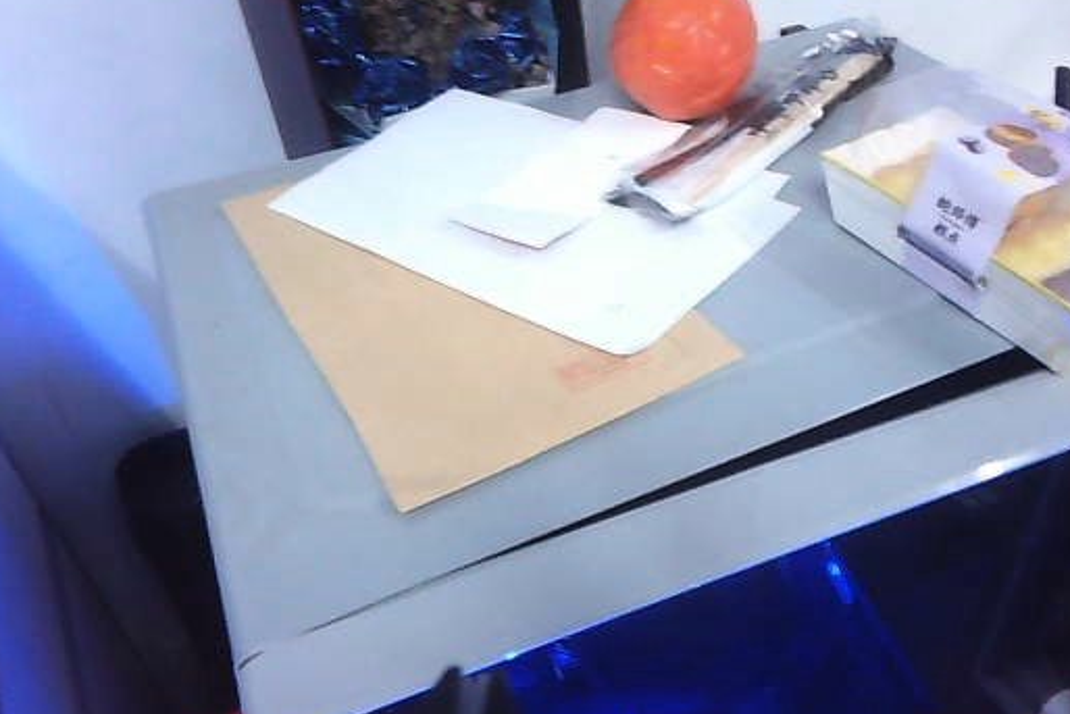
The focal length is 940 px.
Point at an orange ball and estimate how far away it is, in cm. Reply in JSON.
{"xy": [683, 32], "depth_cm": 46.8}
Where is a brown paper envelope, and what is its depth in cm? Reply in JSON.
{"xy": [456, 388], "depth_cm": 35.8}
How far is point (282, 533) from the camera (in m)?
0.311
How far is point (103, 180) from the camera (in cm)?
75.1
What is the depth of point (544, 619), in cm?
28.3
